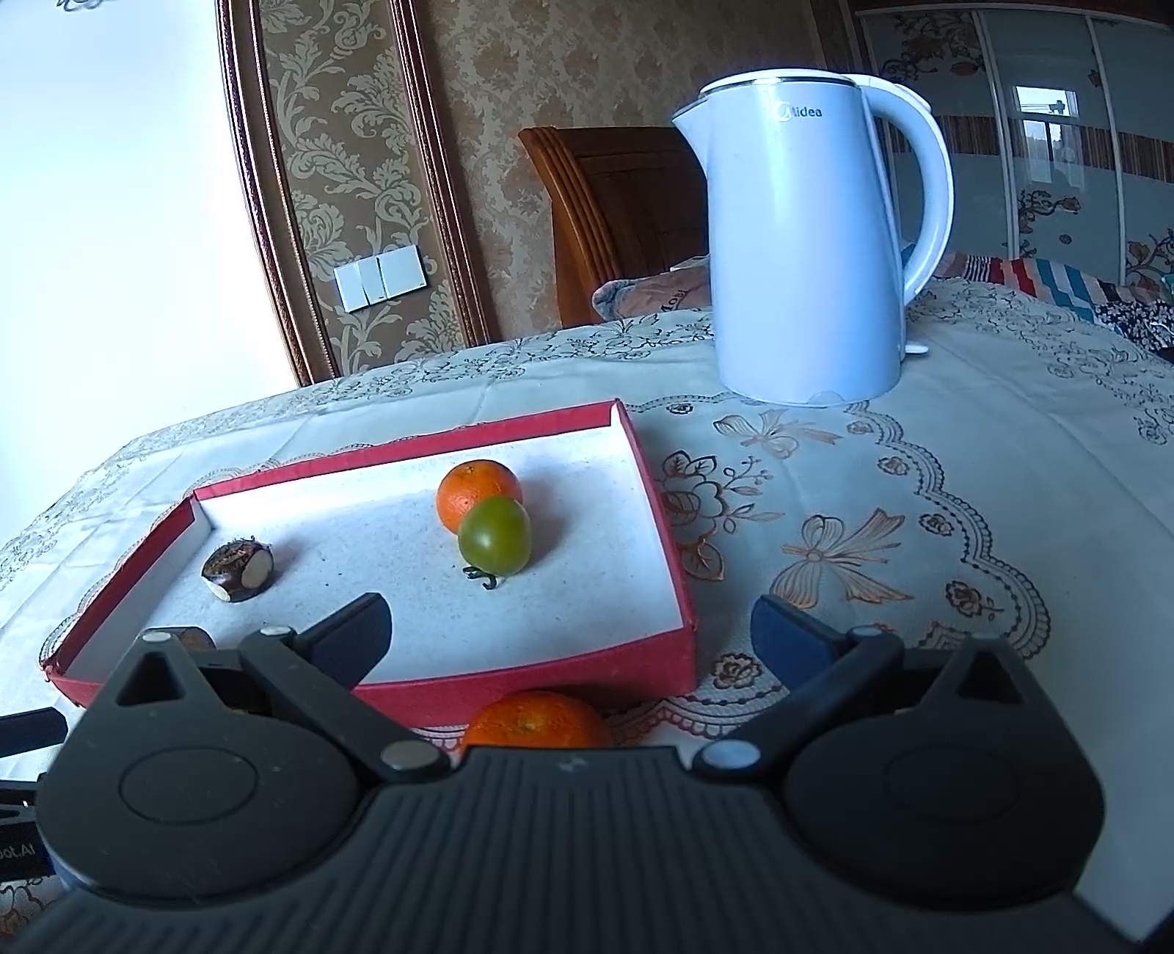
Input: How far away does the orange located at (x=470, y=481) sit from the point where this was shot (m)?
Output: I'd say 0.266 m.
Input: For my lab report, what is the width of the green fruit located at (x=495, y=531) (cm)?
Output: About 3.3 cm across.
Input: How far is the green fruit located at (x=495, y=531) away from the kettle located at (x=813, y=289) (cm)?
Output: 25.6 cm
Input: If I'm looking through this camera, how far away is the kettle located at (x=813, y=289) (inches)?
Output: I'd say 12.7 in.
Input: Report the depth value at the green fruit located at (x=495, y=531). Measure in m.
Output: Depth: 0.234 m.
